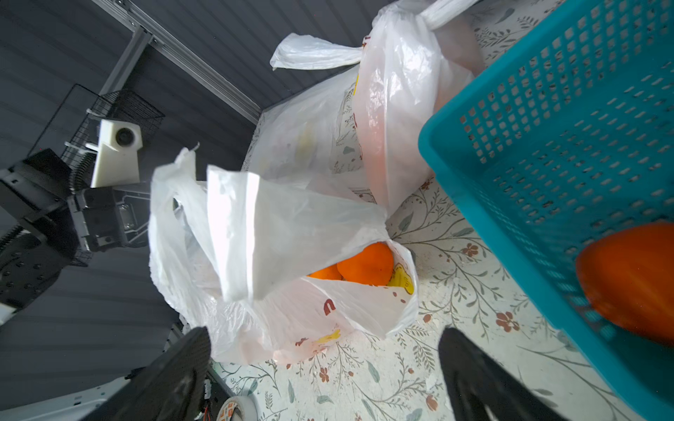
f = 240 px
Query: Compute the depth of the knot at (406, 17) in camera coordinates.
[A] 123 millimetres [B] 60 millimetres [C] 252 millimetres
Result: C
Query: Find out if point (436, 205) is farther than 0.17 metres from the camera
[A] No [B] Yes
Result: B
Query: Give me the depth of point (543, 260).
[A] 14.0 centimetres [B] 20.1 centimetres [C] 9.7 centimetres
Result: B
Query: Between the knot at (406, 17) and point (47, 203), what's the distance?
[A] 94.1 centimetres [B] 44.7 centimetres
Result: B
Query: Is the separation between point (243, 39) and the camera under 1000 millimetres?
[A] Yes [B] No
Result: A
